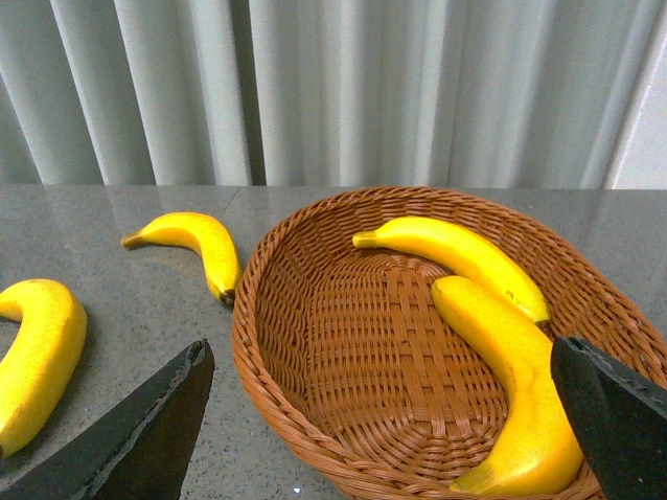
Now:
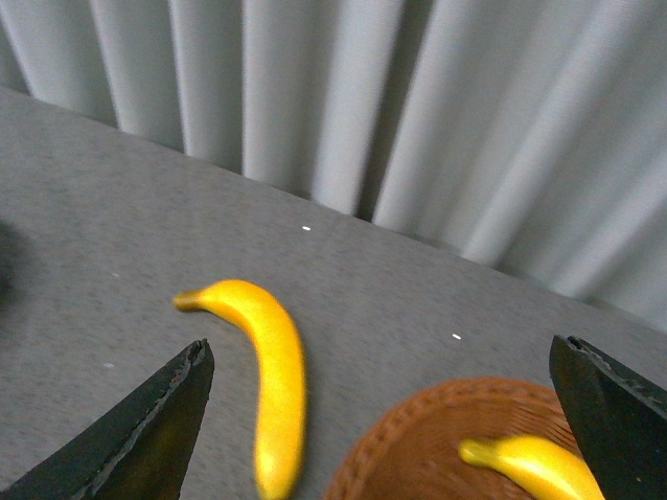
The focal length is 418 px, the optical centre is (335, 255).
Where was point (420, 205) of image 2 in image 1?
[297, 162]
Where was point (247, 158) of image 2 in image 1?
[156, 169]
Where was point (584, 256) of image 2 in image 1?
[419, 155]
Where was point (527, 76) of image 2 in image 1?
[326, 42]
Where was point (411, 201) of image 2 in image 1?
[288, 159]
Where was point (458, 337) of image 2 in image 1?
hidden
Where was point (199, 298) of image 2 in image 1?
[141, 233]
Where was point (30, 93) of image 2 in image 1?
out of view
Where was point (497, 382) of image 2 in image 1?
[360, 191]
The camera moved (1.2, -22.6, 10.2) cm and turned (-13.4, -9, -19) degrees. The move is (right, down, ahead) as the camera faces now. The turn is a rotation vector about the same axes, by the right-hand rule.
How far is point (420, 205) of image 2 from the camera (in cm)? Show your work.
In image 1: (297, 162)
Lens distortion: small
Without the rotation = (297, 162) rotated by (13.4, 9, 19) degrees = (414, 56)
Disparity in y = 56 - 205 = -149 px
Pixels from centre = 56 - 255 = -199 px
Depth = (focal length * move down - pixels from centre * move ahead) / disparity = (418 * (-22.6) - (-199) * 10.2) / (-149) = (-9446.8 - (-2029.8)) / (-149) = -7417 / (-149) = 49.8 cm
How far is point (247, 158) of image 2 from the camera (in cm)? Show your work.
In image 1: (156, 169)
Lens distortion: small
Without the rotation = (156, 169) rotated by (13.4, 9, 19) degrees = (271, 21)
Disparity in y = 21 - 158 = -137 px
Pixels from centre = 21 - 255 = -234 px
Depth = (focal length * move down - pixels from centre * move ahead) / disparity = (418 * (-22.6) - (-234) * 10.2) / (-137) = (-9446.8 - (-2386.8)) / (-137) = -7060 / (-137) = 51.5 cm
